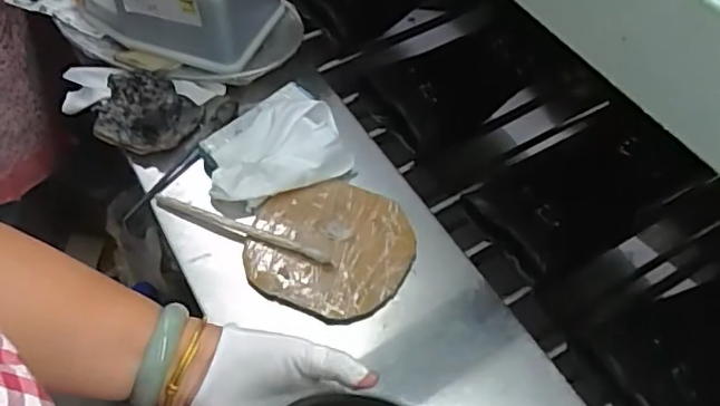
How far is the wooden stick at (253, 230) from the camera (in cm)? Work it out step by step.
Edges: (155, 197), (329, 260)
Real size ≈ 18.0 cm
Size in pixels = √((329 − 155)² + (260 − 197)²) = 185 px
Focal length ≈ 640 px
Distance = focal length × real size / size in pixels = 640 × 18.0 / 185 = 62.3 cm
